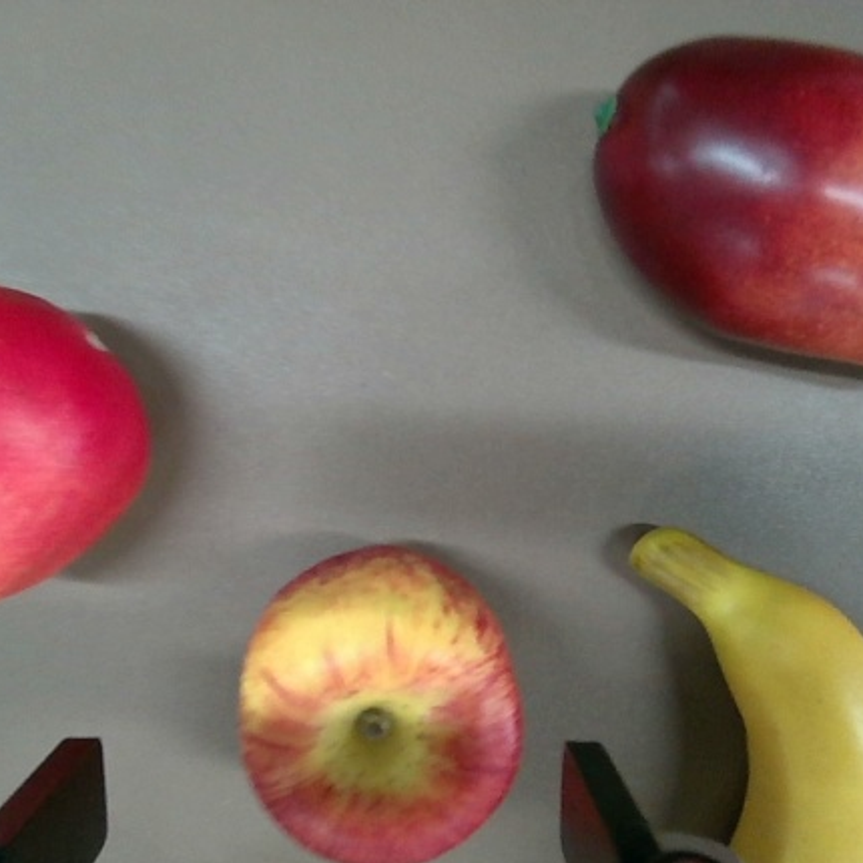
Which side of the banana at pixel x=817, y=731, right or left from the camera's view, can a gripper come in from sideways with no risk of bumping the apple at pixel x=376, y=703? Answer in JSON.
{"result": "right"}
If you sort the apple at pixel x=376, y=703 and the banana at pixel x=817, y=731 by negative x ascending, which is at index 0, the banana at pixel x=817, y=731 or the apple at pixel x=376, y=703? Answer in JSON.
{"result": "the banana"}
